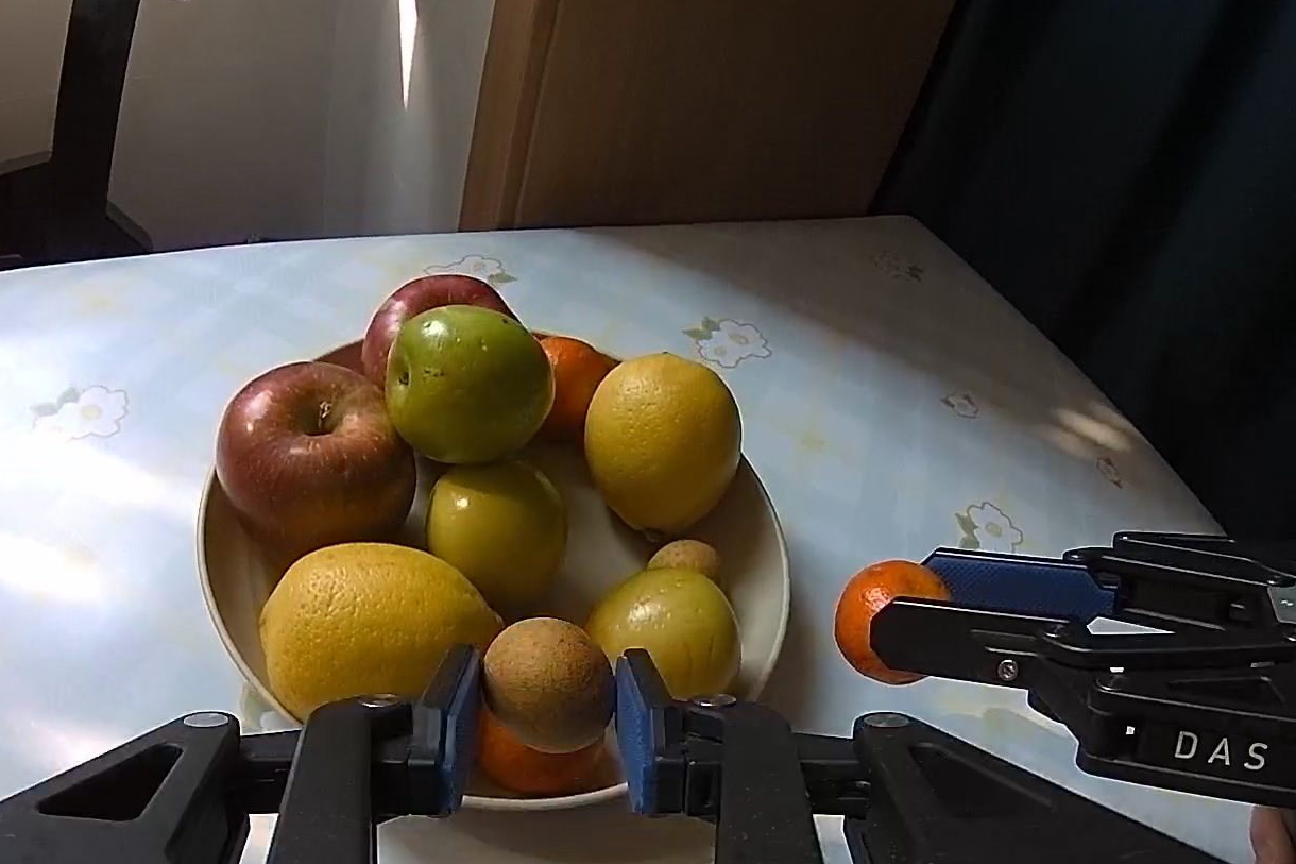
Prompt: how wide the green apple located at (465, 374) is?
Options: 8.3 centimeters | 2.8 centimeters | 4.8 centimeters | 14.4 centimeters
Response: 4.8 centimeters

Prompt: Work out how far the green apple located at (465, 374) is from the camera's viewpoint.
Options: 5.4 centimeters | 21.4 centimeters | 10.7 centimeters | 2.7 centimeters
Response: 21.4 centimeters

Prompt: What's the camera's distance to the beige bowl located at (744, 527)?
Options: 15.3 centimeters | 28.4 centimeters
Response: 28.4 centimeters

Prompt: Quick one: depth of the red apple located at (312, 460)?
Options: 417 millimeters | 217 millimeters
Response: 217 millimeters

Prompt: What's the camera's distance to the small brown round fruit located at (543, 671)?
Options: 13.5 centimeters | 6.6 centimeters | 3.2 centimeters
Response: 13.5 centimeters

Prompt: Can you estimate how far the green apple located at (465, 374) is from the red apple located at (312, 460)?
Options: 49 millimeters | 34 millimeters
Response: 49 millimeters

